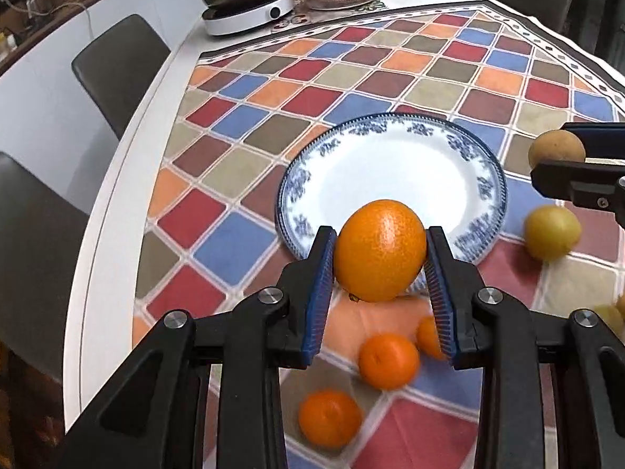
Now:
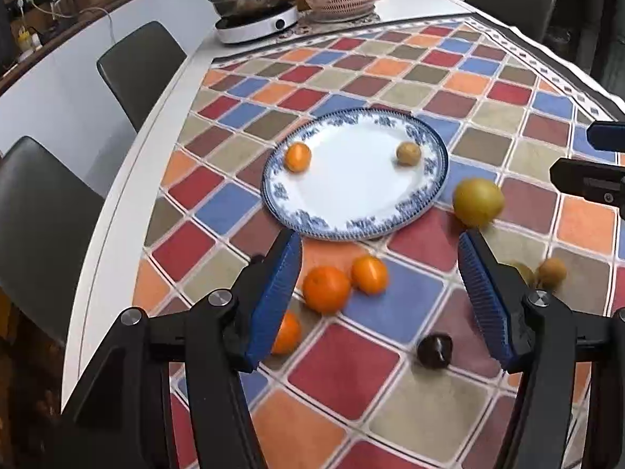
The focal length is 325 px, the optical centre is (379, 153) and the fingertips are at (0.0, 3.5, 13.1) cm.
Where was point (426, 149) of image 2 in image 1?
[477, 165]
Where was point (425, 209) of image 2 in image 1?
[491, 245]
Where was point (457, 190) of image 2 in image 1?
[529, 220]
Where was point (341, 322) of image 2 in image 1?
[409, 396]
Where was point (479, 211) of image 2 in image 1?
[557, 243]
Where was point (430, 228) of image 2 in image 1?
[498, 268]
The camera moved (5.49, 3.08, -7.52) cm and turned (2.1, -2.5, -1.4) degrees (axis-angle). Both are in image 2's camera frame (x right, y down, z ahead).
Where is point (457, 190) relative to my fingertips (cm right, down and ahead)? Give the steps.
In image 1: (529, 220)
Lens distortion: too large to triangulate
Depth by eye ≈ 29.6 cm
Right of the camera ≈ 7.2 cm
Down from the camera ≈ 3.5 cm
Offset = (right, down, depth) - fingertips = (7.2, 3.5, 29.6) - (0.0, 3.5, 13.1) = (7.2, 0.0, 16.5) cm
If I closed now, would that point be between the fingertips? no
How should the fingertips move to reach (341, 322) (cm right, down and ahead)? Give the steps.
In image 1: (409, 396)
Lens distortion: too large to triangulate
Depth by eye ≈ 24.4 cm
Right of the camera ≈ -3.2 cm
Down from the camera ≈ 14.1 cm
Offset = (right, down, depth) - fingertips = (-3.2, 14.1, 24.4) - (0.0, 3.5, 13.1) = (-3.2, 10.6, 11.3) cm
If I closed now, would that point be between the fingertips? no
